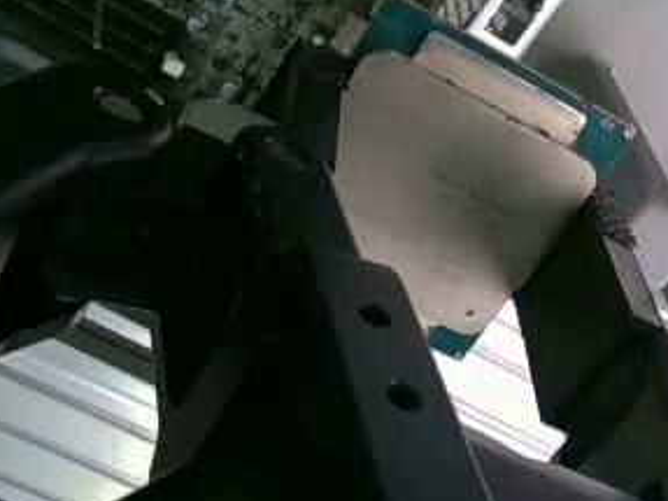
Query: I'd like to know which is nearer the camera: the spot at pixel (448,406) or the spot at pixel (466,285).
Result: the spot at pixel (448,406)
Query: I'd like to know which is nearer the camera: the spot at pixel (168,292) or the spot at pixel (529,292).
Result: the spot at pixel (168,292)
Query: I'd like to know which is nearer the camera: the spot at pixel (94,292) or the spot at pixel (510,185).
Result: the spot at pixel (94,292)
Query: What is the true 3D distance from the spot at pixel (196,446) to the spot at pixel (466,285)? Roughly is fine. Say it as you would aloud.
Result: seven centimetres
